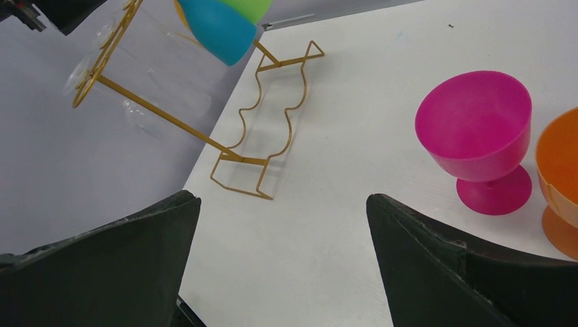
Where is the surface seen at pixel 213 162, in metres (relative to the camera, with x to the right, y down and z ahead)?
(-0.184, 0.001, 0.733)

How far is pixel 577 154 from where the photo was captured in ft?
0.73

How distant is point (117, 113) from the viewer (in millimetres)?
677

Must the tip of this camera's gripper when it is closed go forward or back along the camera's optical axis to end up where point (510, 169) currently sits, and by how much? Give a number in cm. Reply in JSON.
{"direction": "forward", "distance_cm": 9.3}

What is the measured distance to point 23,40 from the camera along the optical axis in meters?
0.55

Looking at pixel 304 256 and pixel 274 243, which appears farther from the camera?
pixel 274 243

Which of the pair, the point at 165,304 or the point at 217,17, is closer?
the point at 165,304

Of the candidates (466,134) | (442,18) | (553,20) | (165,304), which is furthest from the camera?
(442,18)

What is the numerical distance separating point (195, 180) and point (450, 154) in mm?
602

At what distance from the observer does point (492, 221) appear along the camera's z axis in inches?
13.27

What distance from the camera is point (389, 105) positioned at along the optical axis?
19.26 inches

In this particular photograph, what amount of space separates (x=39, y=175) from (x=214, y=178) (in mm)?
352

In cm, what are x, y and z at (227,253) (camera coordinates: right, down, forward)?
(-11.5, 17.8, 57.5)

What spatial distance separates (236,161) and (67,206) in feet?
1.28

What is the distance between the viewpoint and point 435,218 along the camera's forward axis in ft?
1.23

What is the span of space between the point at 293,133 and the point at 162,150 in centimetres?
37.7

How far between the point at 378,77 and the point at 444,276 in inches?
19.80

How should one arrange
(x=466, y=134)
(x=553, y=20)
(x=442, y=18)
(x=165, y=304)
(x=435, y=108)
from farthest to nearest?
(x=442, y=18) > (x=553, y=20) > (x=466, y=134) > (x=435, y=108) > (x=165, y=304)

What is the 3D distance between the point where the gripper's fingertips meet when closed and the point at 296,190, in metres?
0.39

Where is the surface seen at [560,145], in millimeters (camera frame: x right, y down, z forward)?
(199, -12, 211)

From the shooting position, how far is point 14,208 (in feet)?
1.90

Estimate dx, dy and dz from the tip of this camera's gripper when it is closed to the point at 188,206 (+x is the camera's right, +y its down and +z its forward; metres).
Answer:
(-0.042, 0.002, -0.016)

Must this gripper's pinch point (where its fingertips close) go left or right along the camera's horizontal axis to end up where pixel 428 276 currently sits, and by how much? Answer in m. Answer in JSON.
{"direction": "right", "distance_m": 0.044}

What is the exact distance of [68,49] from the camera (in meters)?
0.59

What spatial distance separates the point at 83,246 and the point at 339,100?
1.735ft

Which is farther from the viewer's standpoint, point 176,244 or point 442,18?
point 442,18

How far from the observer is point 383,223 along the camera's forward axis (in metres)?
0.12
